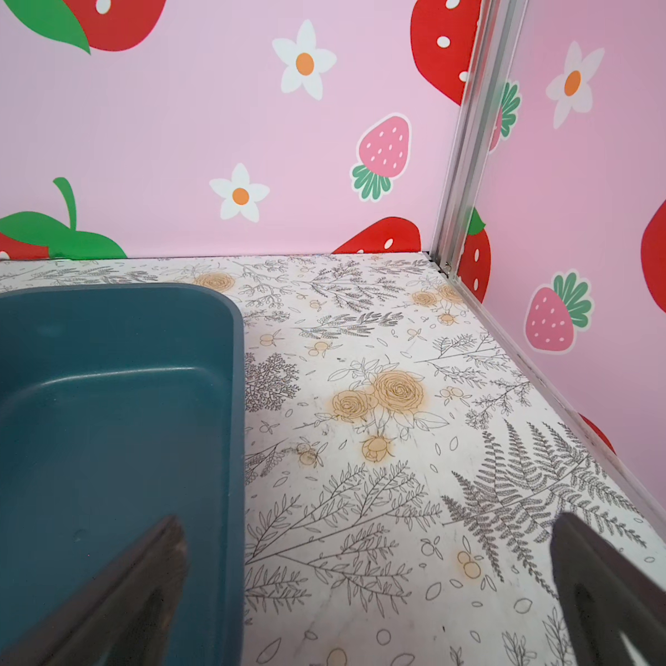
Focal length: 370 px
Operator: State the lateral offset of the teal plastic tray near 43,424 with respect to the gripper tips. No need to be exact. Reply in plain English.
Robot: Seen from the wrist camera, the teal plastic tray near 43,424 is offset from the fingertips by 197 mm to the left.
Operator: How far is it, along the gripper's heading, from the fingertips to the teal plastic tray near 43,424? No need to be exact. Reply in plain English.
Robot: Projected onto the approach axis, the distance from the fingertips to the teal plastic tray near 43,424 comes to 119 mm.
